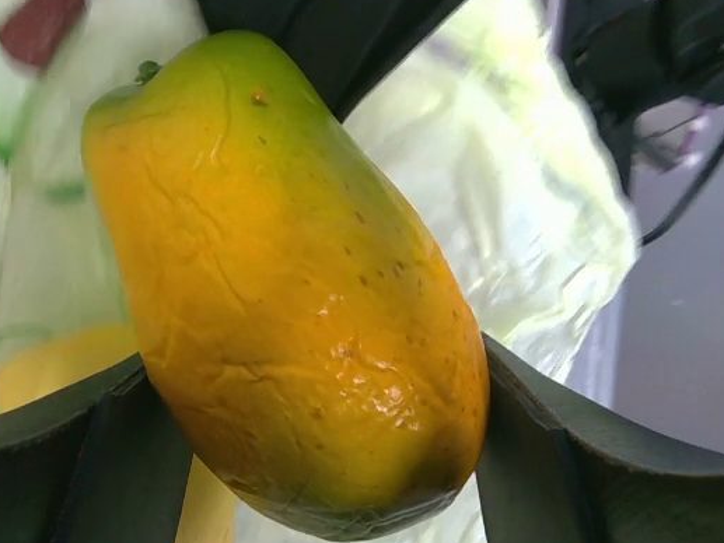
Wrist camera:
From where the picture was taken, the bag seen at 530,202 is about 16.7 cm away.
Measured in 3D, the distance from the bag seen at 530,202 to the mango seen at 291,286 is 10.4 cm.
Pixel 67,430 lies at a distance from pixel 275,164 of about 5.1 cm.
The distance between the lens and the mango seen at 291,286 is 8.7 cm.
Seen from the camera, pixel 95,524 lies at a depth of 8.5 cm.
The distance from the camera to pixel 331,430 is 8.6 cm.
